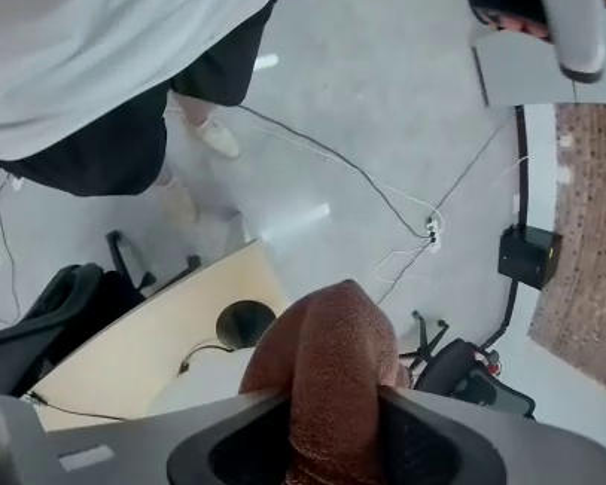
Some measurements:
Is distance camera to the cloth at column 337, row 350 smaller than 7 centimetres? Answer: No
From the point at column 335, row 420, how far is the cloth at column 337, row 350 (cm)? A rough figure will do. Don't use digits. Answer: Three centimetres
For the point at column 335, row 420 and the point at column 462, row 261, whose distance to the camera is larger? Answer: The point at column 462, row 261
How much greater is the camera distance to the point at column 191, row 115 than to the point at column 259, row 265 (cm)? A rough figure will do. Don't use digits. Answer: Fifty-five centimetres
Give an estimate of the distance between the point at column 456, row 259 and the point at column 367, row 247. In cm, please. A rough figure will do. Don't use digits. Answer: Eighty-seven centimetres
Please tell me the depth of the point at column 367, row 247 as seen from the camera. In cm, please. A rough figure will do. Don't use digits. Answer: One hundred twenty-five centimetres
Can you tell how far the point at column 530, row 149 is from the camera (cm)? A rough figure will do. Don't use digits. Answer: One hundred thirty-five centimetres
